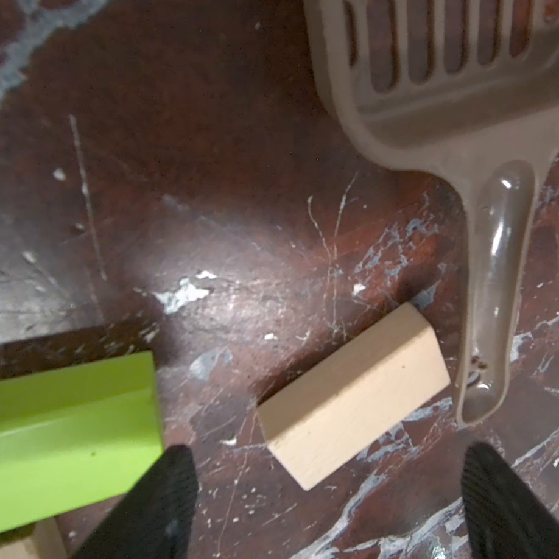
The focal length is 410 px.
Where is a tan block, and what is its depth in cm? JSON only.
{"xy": [358, 393], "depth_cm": 12.4}
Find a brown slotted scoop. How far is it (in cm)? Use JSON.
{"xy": [463, 73], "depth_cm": 11.1}
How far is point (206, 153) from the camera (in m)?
0.094
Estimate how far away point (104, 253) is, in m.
0.094
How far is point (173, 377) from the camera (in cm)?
11.3
